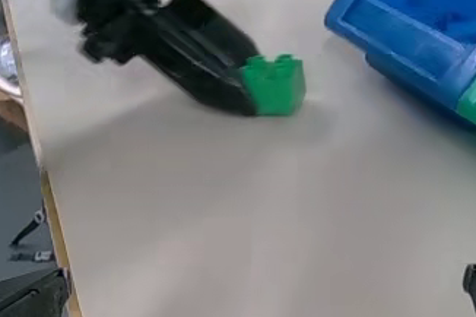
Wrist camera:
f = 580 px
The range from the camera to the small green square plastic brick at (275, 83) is 30.4 cm.
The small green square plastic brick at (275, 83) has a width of 3.2 cm.
